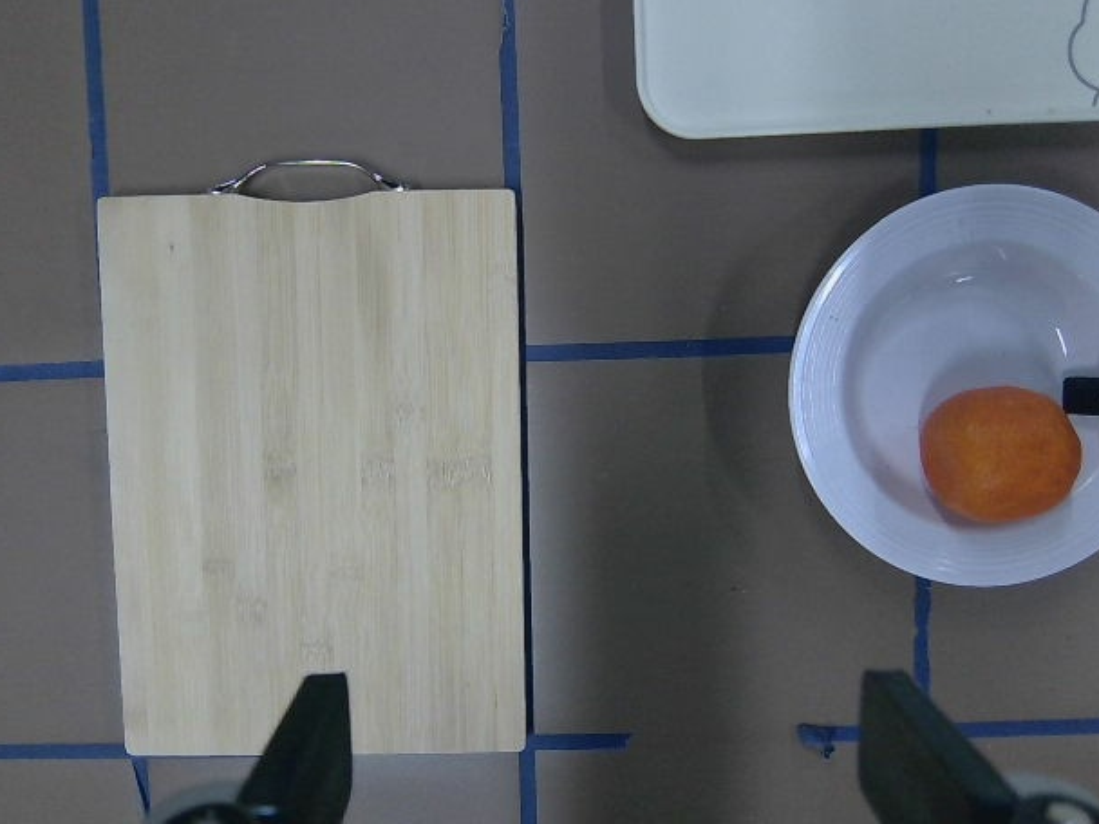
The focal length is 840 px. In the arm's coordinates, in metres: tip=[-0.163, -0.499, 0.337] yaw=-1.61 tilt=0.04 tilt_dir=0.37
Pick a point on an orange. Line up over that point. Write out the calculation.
Orange: pixel (1000, 445)
Going straight down, the gripper lands at: (563, 449)
Offset right in the picture ≈ 0.224 m
Offset up in the picture ≈ 0.010 m
Picture right, in the arm's axes = (cos(yaw), sin(yaw)) = (cos(-1.61), sin(-1.61)) = (-0.039, -0.999)
Picture up, in the arm's axes = (-sin(yaw), cos(yaw)) = (0.999, -0.039)
Move = offset right × picture right + offset up × picture up = 0.224 × (-0.039, -0.999) + 0.010 × (0.999, -0.039) = (0.001, -0.224) m
New position = tip + move = (-0.163, -0.499) + (0.001, -0.224) = (-0.162, -0.723) m
Distance to move = √(0.001² + (-0.224)²) = 0.224 m
Lined up to begin with (within 0.02 m)? 0.224 ≥ 0.02, so no
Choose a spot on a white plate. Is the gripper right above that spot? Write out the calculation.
White plate: pixel (975, 290)
Going straight down, the gripper lands at: (563, 449)
Offset right in the picture ≈ 0.238 m
Offset up in the picture ≈ 0.092 m
Picture right, in the arm's axes = (cos(yaw), sin(yaw)) = (cos(-1.61), sin(-1.61)) = (-0.039, -0.999)
Picture up, in the arm's axes = (-sin(yaw), cos(yaw)) = (0.999, -0.039)
Move = offset right × picture right + offset up × picture up = 0.238 × (-0.039, -0.999) + 0.092 × (0.999, -0.039) = (0.083, -0.241) m
New position = tip + move = (-0.163, -0.499) + (0.083, -0.241) = (-0.080, -0.740) m
Distance to move = √(0.083² + (-0.241)²) = 0.255 m
Lined up (within 0.02 m)? 0.255 ≥ 0.02, so no
